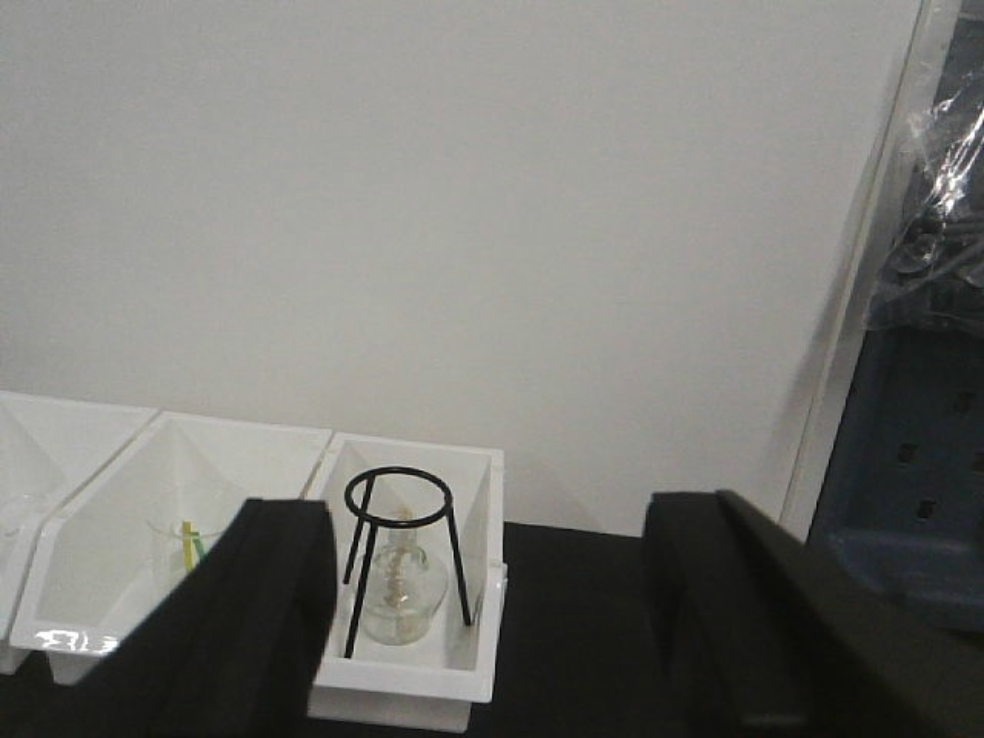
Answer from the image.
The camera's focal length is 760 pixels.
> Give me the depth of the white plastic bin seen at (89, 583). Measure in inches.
22.1
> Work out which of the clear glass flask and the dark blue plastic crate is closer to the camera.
clear glass flask
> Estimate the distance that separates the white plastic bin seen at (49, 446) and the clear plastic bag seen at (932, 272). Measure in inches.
30.3
